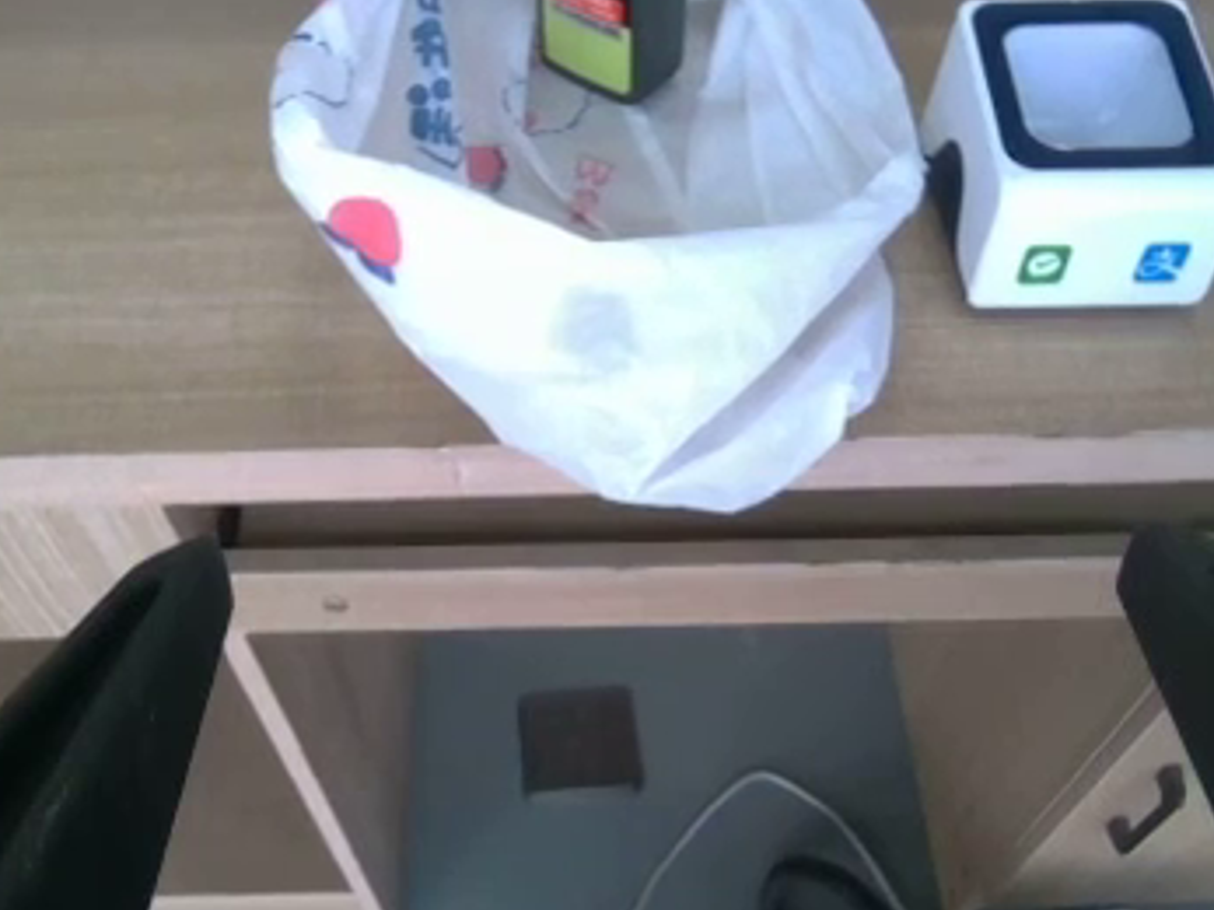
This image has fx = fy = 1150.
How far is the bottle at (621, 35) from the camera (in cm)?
51.5
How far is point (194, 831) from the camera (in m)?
0.971
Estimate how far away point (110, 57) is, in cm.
54.7
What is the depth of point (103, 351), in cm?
44.1
